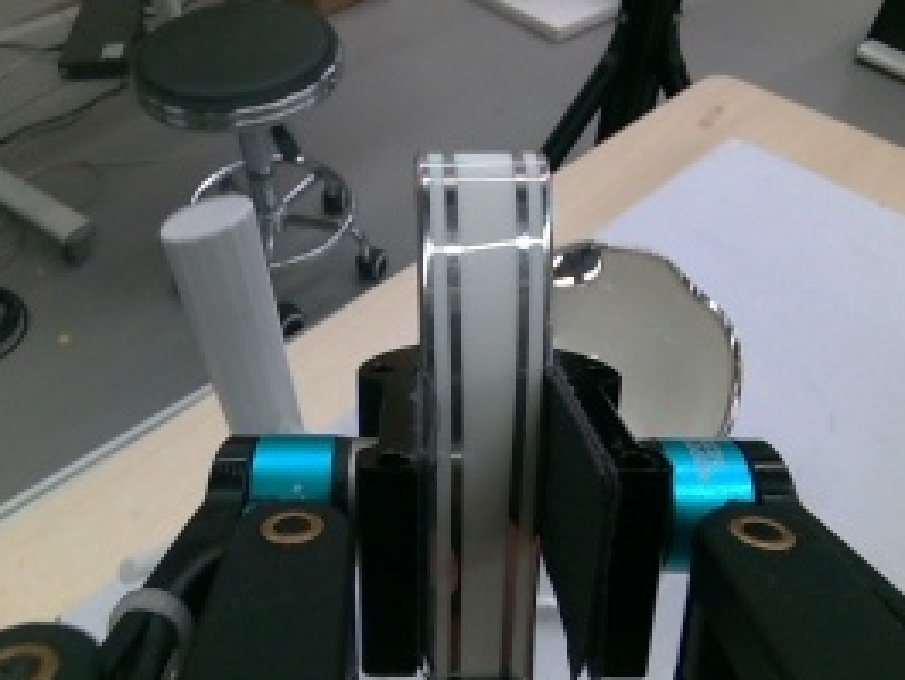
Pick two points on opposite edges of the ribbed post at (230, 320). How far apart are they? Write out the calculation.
True span ~ 1.7 cm
Opposite edges: (194, 330), (273, 310)
Apparent span = sqrt((273 - 194)**2 + (330 - 310)**2) = 81 px
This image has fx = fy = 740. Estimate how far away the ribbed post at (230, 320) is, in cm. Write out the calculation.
Depth = focal length * true span / apparent span = 740 * 1.7 / 81 = 15.5 cm
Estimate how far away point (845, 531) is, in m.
0.384
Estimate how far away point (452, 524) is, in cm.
8.8
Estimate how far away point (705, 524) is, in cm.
7.2
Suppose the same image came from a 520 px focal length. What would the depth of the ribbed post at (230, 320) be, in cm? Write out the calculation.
Depth = focal length * true span / apparent span = 520 * 1.7 / 81 = 10.9 cm
